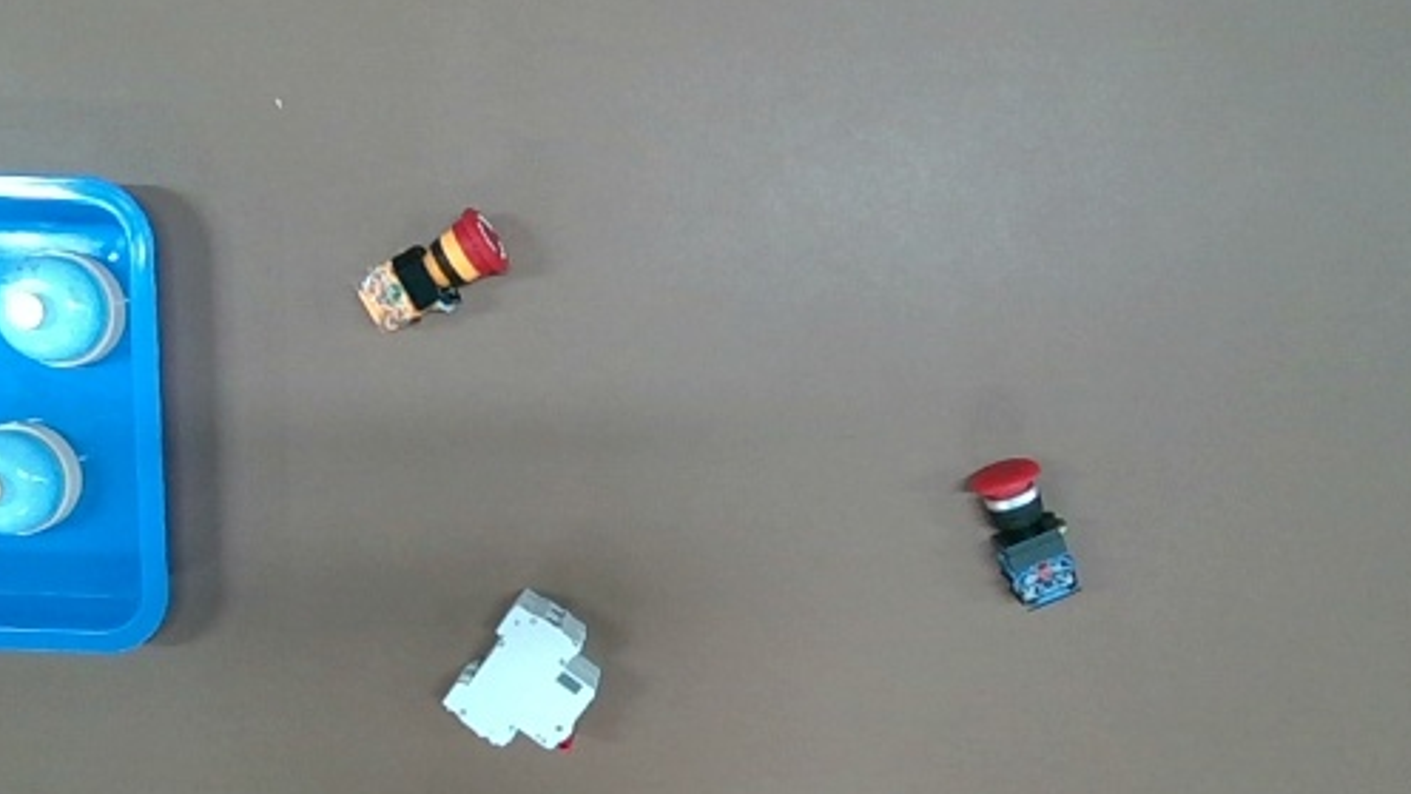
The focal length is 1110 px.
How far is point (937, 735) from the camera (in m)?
0.649
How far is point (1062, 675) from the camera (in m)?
0.642
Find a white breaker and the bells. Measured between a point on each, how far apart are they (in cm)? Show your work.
White breaker: at (524, 684), depth ~ 61.4 cm
Bells: at (7, 482), depth ~ 59.6 cm
Difference across the image ~ 30.3 cm
Depth difference = 61.4 - 59.6 = 1.8 cm
Total distance = sqrt(difference across the image**2 + depth difference**2) = sqrt(30.3**2 + 1.8**2) = 30.4 cm
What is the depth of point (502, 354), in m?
0.621
